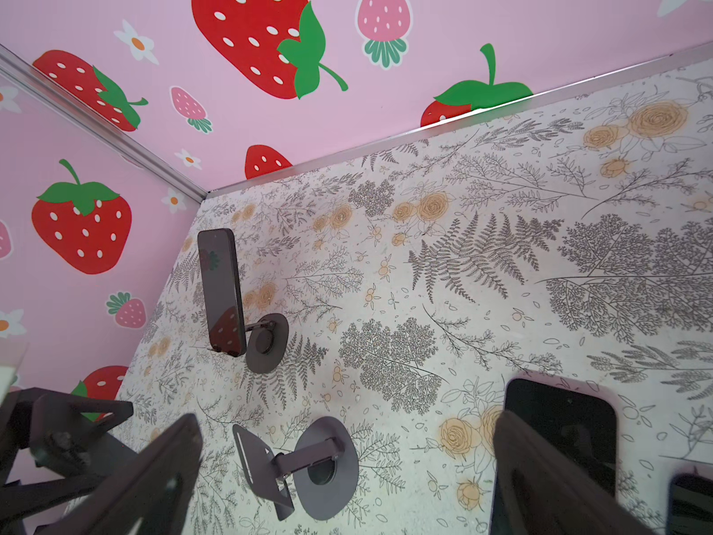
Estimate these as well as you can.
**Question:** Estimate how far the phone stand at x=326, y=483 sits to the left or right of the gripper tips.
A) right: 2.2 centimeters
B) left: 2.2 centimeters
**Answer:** B

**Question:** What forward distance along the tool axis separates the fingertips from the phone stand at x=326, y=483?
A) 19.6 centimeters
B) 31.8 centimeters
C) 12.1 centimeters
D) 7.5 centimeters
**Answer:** C

